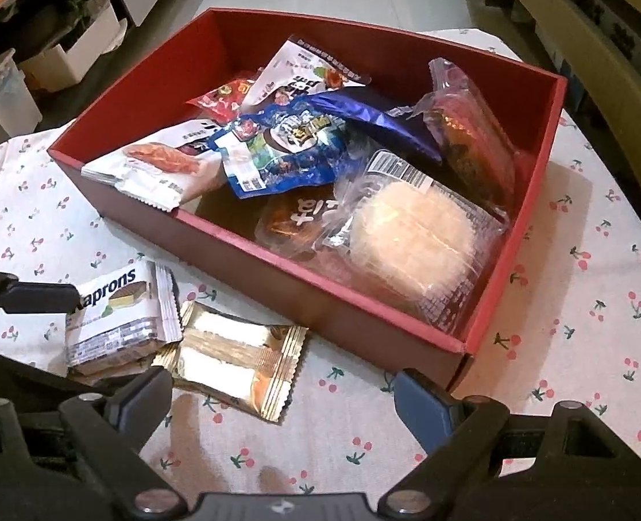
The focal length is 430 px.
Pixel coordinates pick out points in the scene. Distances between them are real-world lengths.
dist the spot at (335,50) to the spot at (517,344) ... 23 centimetres
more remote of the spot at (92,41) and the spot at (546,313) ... the spot at (92,41)
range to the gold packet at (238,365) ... 21 centimetres
